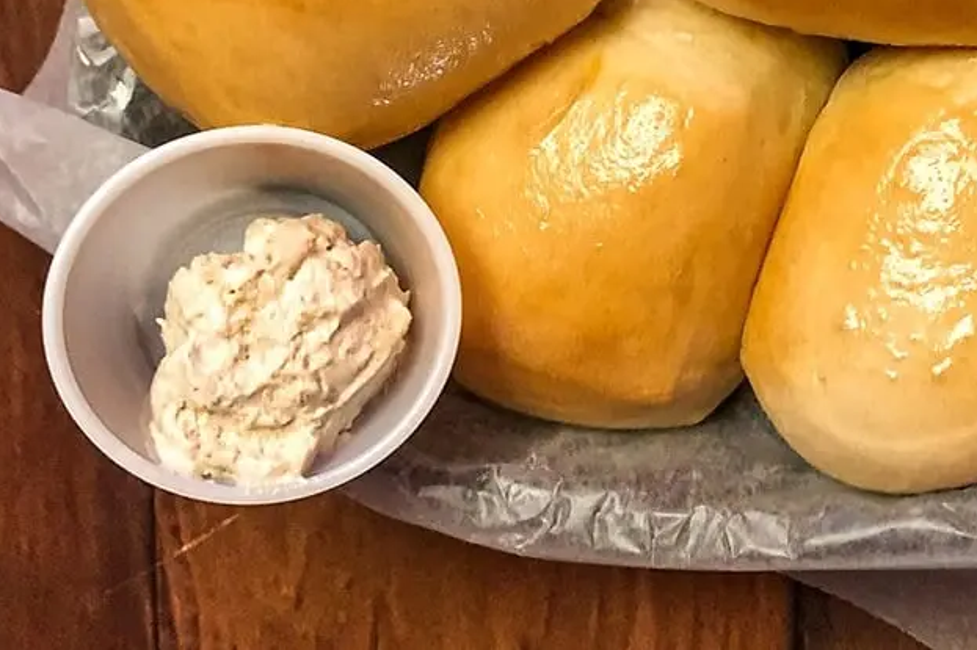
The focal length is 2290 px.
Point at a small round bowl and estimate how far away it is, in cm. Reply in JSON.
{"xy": [215, 220], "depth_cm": 37.8}
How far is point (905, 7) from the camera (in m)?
0.365
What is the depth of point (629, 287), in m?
0.369
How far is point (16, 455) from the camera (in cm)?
41.9
